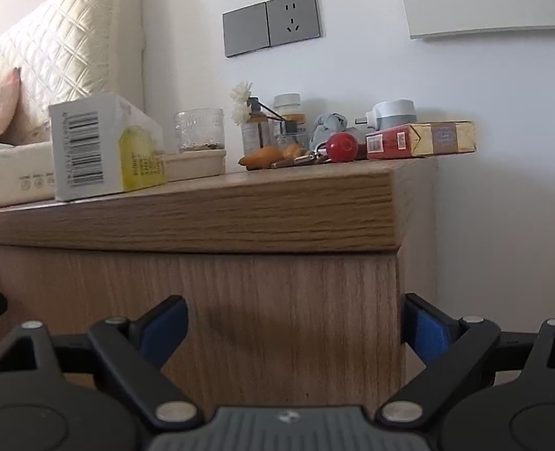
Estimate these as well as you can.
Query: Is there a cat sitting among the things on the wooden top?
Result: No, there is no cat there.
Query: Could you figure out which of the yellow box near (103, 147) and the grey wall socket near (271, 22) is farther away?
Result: the grey wall socket
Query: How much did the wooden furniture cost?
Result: I can't tell its price from the photo.
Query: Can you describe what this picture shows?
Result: A robot gripper with blue pads is in front of a wooden piece of furniture topped with boxes, jars and other small items, against a pale wall.
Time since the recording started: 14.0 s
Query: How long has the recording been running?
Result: It has been running for 14.0 seconds.
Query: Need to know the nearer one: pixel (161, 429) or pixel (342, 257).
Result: pixel (161, 429)
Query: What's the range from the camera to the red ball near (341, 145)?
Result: 353 millimeters
